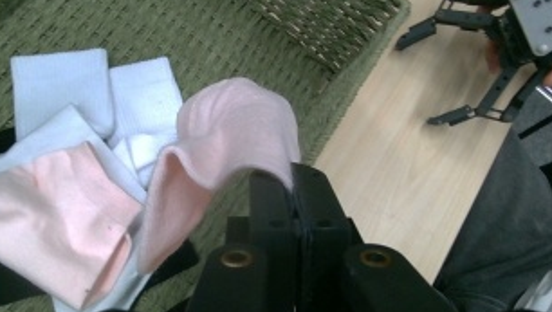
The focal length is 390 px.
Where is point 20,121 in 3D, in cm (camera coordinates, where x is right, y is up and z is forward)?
(-18.7, 2.5, 27.3)

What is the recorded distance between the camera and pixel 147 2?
331 millimetres

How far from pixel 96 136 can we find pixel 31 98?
0.209 feet

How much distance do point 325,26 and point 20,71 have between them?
0.784 ft

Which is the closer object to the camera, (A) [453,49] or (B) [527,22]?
(B) [527,22]

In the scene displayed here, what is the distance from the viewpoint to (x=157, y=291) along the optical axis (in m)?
0.288

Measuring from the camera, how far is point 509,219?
494 millimetres

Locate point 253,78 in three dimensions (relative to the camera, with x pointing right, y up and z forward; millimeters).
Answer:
(-21, 68, 348)

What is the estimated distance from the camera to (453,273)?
0.510m

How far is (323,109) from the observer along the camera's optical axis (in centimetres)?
28.9

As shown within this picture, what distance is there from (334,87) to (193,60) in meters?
0.121

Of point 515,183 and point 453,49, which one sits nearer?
point 453,49

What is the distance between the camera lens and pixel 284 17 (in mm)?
350

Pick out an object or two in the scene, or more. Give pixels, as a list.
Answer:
- pink sock [226,148]

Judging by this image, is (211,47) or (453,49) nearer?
(211,47)

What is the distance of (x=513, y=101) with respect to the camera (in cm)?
36.0

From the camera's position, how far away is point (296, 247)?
8.3 cm

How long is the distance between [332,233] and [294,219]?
1.2 centimetres
